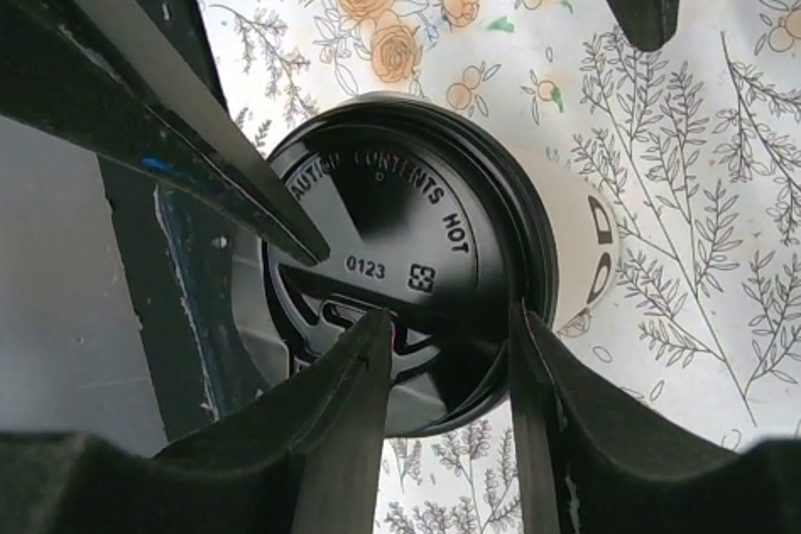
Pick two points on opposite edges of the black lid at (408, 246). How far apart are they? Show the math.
Real size ≈ 8.3 cm
Endpoints: (396, 99), (425, 434)
Size in pixels = √((425 - 396)² + (434 - 99)²) = 336 px
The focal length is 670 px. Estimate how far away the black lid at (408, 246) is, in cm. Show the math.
Depth = focal length × real size / size in pixels = 670 × 8.3 / 336 = 16.6 cm
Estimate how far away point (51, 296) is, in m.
0.49
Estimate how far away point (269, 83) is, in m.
0.36
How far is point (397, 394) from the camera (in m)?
0.17
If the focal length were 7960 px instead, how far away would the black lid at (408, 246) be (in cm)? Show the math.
Depth = focal length × real size / size in pixels = 7960 × 8.3 / 336 = 196.6 cm
